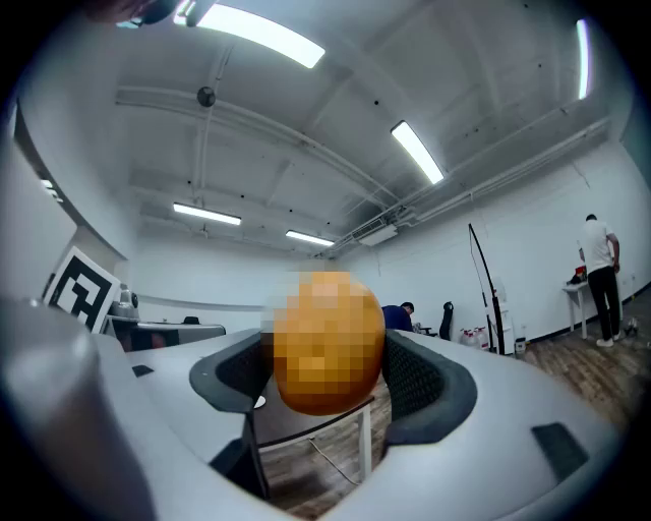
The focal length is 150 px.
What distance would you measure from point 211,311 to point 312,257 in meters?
3.491

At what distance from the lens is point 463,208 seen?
2681 millimetres

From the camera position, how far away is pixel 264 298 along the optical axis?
409.3cm

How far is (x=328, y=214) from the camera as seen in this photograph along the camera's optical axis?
3.898 meters

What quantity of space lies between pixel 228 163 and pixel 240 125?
839mm

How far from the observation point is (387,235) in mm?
3796

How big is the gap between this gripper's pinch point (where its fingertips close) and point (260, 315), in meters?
4.494

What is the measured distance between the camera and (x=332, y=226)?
4430mm

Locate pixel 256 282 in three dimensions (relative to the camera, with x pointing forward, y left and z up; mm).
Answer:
(4109, 1949, -748)

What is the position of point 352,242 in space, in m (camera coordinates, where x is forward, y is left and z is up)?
(4.708, -0.803, 0.403)

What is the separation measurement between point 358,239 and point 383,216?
2.917ft

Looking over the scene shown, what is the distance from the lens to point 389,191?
10.220ft

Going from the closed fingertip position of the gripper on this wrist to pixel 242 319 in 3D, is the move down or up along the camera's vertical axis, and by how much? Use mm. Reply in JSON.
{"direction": "down", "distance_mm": 1602}

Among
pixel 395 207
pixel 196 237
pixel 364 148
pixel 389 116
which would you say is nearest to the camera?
pixel 389 116

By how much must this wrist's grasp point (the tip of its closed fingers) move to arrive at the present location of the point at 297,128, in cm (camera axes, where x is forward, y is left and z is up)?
(189.5, 44.1, 203.4)

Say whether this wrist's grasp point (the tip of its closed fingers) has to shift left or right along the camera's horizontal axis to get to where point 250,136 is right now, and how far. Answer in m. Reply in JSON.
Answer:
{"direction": "left", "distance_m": 1.069}

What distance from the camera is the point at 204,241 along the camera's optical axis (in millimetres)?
3586

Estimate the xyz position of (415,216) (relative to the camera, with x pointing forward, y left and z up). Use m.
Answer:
(3.024, -1.922, 0.853)

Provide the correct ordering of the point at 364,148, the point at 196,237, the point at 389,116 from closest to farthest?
the point at 389,116 → the point at 364,148 → the point at 196,237

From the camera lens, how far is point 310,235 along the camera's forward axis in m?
3.577

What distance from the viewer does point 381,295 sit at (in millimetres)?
4057

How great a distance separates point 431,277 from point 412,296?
65.2 cm

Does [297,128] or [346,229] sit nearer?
[297,128]

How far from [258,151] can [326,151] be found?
1108mm

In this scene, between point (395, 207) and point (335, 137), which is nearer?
point (335, 137)

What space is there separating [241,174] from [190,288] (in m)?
2.975

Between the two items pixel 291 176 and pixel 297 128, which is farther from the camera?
pixel 291 176
